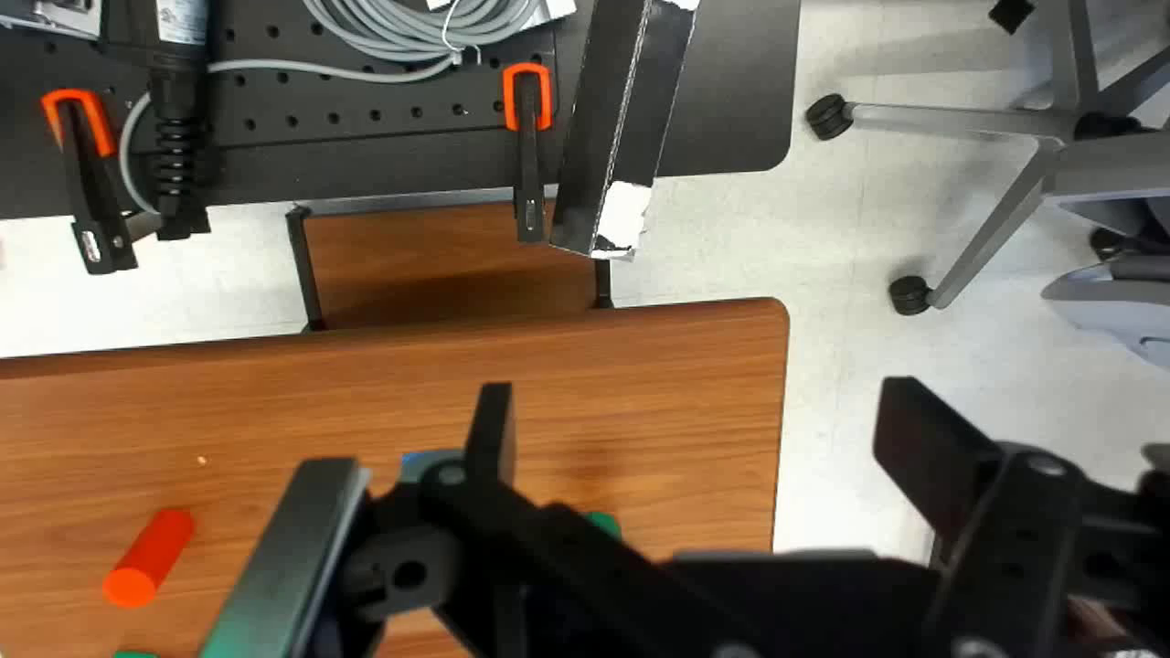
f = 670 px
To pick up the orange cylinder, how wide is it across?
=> 29 mm.
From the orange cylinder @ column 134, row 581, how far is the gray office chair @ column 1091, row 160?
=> 1091 mm.
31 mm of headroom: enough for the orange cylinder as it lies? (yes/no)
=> No.
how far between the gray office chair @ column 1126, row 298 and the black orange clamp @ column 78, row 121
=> 1273 mm.
